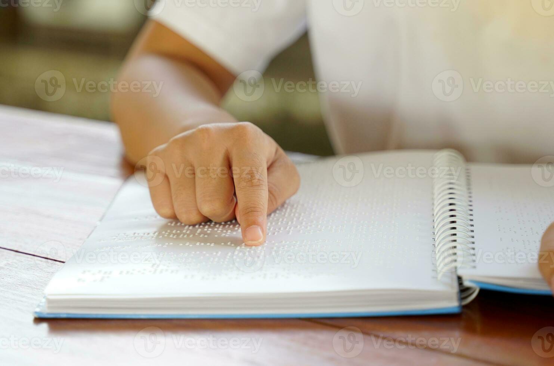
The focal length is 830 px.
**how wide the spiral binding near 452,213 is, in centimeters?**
Something like 3 cm.

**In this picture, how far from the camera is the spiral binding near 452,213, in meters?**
It's 0.58 m away.

